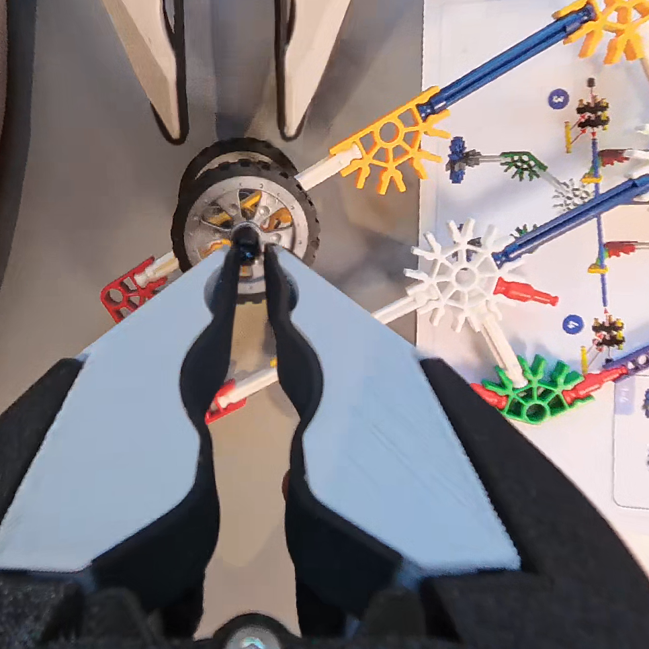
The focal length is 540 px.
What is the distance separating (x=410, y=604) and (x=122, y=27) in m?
0.15

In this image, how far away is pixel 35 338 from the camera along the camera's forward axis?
0.21 meters

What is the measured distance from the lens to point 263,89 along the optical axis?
0.659 feet

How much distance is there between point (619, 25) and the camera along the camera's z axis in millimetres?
164

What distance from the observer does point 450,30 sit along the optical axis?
0.640ft

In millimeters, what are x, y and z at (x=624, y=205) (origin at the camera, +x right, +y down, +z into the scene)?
(98, -41, 196)

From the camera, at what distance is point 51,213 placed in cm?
21.0

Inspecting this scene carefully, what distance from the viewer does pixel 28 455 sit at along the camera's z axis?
0.07 metres

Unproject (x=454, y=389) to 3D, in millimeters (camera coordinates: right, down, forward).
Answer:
(20, 10, 93)

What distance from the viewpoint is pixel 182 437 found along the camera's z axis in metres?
0.08

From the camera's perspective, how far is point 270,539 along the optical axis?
21.2cm

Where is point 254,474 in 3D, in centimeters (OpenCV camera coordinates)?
(-3.0, 5.8, 21.1)

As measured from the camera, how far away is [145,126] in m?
0.20
